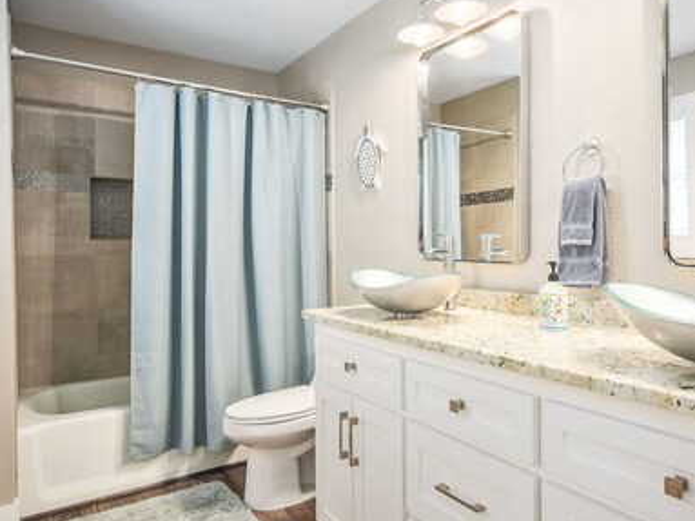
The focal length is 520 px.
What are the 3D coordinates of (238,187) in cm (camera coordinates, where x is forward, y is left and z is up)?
(273, 53, 37)

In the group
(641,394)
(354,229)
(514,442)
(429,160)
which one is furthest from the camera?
(354,229)

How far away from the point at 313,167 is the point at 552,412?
214cm

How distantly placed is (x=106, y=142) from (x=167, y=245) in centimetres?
96

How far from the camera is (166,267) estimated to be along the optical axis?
8.38ft

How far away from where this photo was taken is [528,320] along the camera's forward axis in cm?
164

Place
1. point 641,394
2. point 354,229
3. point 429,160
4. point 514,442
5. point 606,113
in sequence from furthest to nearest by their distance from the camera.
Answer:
1. point 354,229
2. point 429,160
3. point 606,113
4. point 514,442
5. point 641,394

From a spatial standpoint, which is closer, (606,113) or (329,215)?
(606,113)

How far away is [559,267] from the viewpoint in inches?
60.8

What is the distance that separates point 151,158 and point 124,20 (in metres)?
0.84

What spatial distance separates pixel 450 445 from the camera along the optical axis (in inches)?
50.0

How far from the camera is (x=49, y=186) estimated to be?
9.86ft

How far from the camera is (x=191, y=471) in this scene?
104 inches

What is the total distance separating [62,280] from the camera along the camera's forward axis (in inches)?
119

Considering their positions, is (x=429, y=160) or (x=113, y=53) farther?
(x=113, y=53)

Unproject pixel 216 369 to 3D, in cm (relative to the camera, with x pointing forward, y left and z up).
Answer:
(263, 61, -52)

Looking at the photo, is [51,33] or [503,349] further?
[51,33]

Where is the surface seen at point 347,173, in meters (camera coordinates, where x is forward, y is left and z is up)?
(2.79, -0.01, 0.46)

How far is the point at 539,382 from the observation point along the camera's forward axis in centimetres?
103

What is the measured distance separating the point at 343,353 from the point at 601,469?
99cm

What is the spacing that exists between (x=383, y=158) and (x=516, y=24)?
905 millimetres

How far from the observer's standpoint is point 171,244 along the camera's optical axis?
2.59m

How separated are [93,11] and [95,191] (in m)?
0.93
